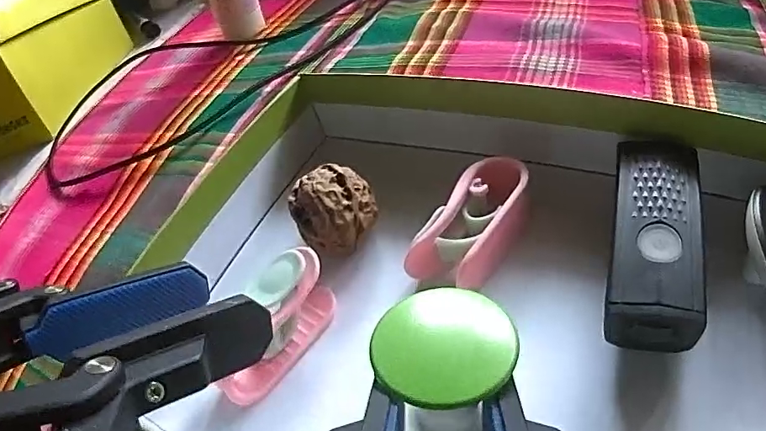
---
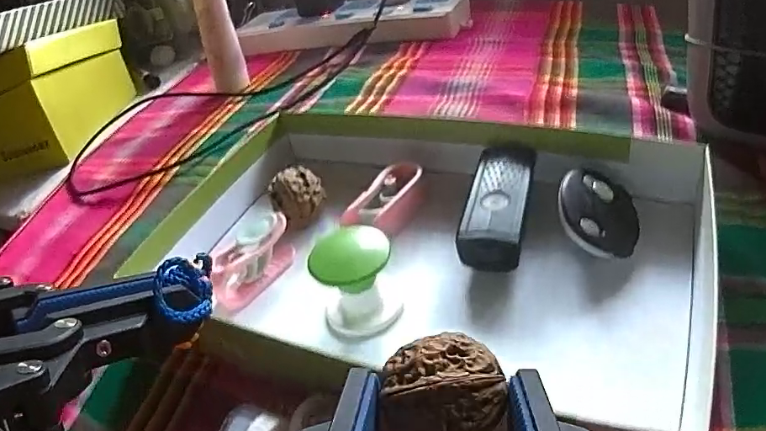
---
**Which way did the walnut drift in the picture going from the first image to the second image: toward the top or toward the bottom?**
toward the bottom

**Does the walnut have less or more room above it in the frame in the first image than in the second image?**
less

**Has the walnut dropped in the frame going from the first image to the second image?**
yes

